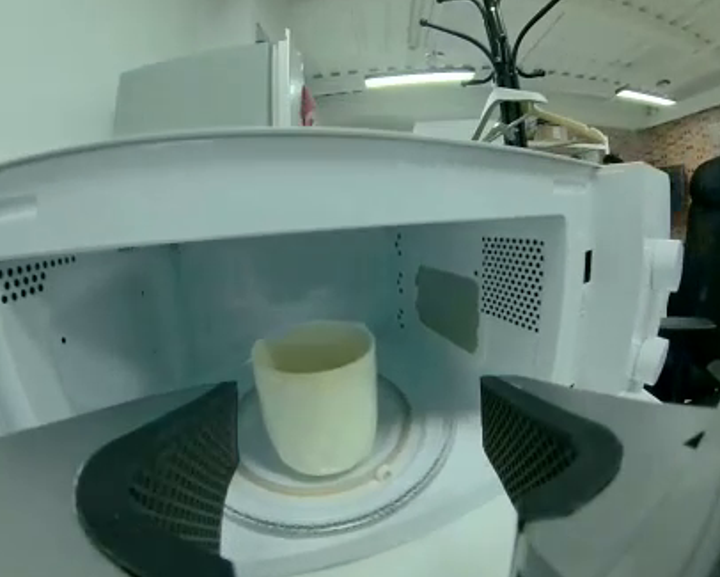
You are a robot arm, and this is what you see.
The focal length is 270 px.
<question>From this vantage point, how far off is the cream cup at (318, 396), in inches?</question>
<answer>about 6.0 inches</answer>
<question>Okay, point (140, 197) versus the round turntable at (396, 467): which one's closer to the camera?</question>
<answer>point (140, 197)</answer>
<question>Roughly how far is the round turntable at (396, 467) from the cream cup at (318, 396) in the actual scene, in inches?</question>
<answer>about 3.5 inches</answer>
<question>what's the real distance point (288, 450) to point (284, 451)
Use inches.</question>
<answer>about 0.2 inches</answer>
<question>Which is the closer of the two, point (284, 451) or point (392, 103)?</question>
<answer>point (284, 451)</answer>
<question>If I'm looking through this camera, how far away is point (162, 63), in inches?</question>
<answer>about 18.8 inches</answer>
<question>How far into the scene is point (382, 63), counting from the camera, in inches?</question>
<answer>about 99.5 inches</answer>
